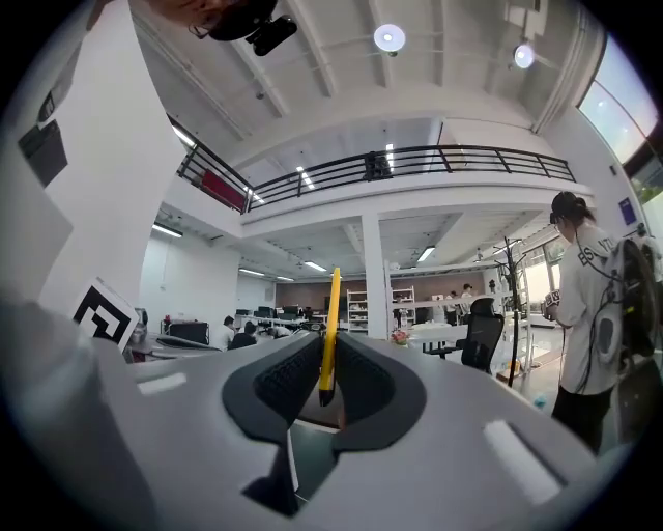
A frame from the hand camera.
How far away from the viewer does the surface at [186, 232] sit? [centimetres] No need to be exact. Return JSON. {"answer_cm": 260}
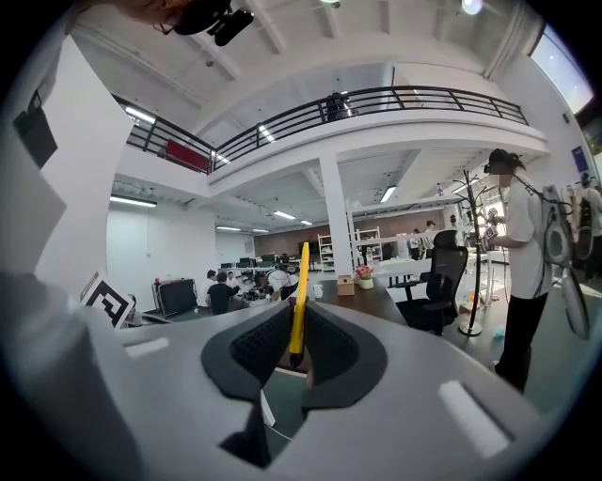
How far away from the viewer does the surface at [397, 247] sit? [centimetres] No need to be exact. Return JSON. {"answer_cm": 509}
